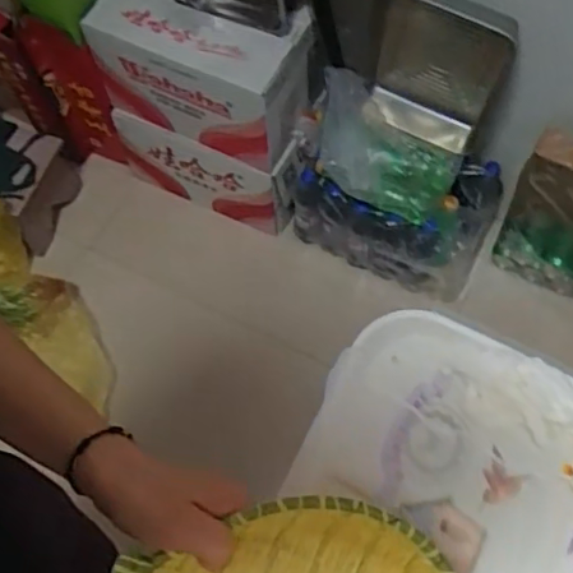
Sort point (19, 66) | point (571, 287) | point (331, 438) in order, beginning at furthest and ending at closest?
point (571, 287)
point (19, 66)
point (331, 438)

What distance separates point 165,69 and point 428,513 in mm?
904

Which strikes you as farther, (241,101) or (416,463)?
(241,101)

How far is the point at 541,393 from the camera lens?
522 millimetres

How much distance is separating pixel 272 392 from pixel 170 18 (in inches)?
29.14

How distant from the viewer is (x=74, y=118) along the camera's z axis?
146.5 centimetres

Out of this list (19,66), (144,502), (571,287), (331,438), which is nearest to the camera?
(144,502)

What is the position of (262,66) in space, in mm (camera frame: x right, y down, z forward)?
(-39, -352, 1134)

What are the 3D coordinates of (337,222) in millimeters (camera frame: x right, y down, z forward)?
(100, -125, 1392)

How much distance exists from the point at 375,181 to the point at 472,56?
0.923 feet

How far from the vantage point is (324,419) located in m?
0.533

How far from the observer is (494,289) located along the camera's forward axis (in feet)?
5.005

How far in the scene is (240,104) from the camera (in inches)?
46.44

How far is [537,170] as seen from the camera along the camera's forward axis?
3.938 ft

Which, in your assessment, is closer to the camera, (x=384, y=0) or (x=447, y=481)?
(x=447, y=481)

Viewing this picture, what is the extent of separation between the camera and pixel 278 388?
57.70 inches

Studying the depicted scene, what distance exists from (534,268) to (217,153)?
0.672m

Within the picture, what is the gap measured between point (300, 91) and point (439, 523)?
0.943m

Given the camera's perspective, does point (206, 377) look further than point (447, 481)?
Yes

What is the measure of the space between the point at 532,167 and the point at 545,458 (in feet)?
2.579

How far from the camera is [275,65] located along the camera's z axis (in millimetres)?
1122

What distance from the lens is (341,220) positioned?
1.376 m

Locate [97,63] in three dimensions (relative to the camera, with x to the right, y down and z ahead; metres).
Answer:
(-0.330, -0.392, 1.256)
